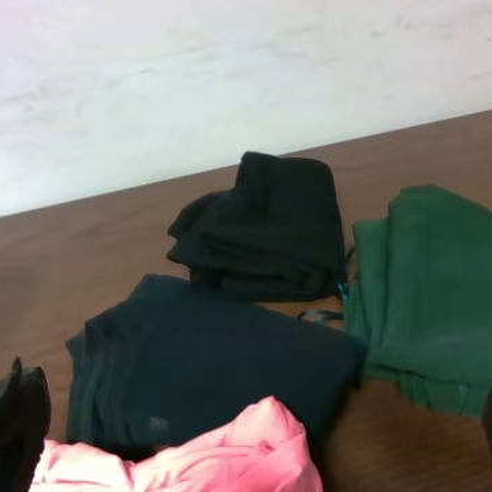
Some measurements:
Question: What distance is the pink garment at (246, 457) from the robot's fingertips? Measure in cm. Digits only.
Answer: 12.9

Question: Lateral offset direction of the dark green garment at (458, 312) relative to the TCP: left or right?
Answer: right

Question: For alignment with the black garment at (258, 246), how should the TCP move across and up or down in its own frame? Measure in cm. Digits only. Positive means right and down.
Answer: [-0.7, 7.4]

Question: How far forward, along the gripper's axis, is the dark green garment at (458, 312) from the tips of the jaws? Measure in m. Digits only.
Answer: 0.151

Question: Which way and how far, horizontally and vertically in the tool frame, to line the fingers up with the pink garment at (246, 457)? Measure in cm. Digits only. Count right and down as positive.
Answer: [-0.9, 10.5]

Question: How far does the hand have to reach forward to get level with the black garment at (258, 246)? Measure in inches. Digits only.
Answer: 9.5

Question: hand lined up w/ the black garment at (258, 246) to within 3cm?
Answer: No.

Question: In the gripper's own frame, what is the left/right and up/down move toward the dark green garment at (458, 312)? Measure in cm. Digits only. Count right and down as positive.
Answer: [11.4, 7.4]

